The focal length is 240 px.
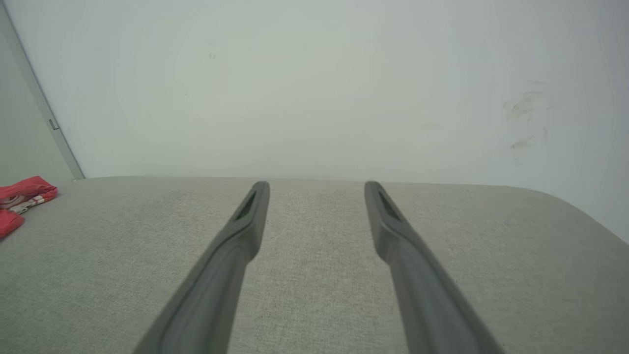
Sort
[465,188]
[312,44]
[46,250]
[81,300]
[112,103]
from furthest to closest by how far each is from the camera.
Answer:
[112,103]
[312,44]
[465,188]
[46,250]
[81,300]

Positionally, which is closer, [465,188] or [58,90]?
[465,188]

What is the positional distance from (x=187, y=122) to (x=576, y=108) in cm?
98.4

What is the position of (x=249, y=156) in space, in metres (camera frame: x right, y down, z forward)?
(-0.187, -0.054, 0.708)

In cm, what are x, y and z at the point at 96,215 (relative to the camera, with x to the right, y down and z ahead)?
(-36.8, 7.1, 39.5)

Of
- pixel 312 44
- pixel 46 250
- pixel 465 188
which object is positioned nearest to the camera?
pixel 46 250

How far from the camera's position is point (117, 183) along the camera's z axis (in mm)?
537

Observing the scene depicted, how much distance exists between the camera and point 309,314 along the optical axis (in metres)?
0.219

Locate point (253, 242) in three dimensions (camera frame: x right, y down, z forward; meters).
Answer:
(-0.021, 0.024, 0.084)

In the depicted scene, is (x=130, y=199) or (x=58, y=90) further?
(x=58, y=90)

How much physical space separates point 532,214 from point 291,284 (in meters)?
0.371

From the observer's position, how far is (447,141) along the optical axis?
0.594m

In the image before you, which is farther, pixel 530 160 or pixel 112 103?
pixel 112 103

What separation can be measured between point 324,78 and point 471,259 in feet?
1.581

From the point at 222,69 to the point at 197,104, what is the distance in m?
0.131

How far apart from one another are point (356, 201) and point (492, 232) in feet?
0.621

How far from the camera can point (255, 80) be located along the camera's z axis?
614mm

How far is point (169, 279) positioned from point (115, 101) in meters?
0.720

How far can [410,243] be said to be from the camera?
0.074m

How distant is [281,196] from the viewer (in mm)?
416

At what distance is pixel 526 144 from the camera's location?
1.846 feet

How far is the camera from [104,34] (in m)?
0.631

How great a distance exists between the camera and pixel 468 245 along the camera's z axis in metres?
0.290
